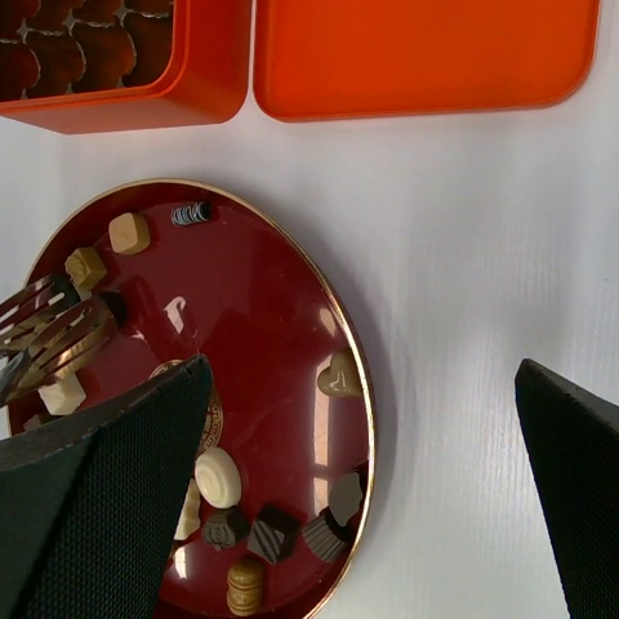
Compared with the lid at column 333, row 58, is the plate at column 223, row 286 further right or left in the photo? Left.
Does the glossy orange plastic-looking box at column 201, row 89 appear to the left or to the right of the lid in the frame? Left.
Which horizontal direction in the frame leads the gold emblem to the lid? Right.
